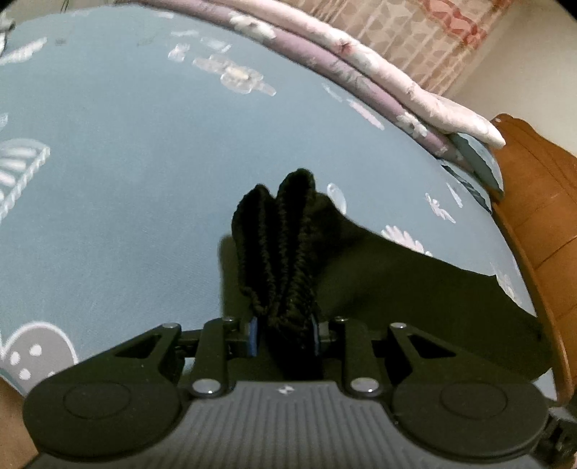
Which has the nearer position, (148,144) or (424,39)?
(148,144)

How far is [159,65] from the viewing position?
0.341m

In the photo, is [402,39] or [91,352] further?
[402,39]

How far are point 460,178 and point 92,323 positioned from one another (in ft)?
4.392

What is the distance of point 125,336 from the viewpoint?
0.432ft

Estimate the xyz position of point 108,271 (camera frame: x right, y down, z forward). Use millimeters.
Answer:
(-115, 18, 147)

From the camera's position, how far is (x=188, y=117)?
28.5 cm

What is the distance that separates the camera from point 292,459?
3.9cm

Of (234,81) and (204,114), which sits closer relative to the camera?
(204,114)

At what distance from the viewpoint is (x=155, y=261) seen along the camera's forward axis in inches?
6.67

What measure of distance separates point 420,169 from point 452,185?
0.932 ft

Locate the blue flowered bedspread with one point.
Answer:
[126, 173]

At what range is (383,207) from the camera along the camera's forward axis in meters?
0.393

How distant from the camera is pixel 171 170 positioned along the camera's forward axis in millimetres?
223

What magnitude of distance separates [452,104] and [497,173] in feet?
1.350

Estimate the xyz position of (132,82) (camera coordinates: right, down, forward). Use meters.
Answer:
(-0.213, -0.223, 0.277)

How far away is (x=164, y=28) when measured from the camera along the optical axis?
0.490 m

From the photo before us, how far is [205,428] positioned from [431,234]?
0.494 meters
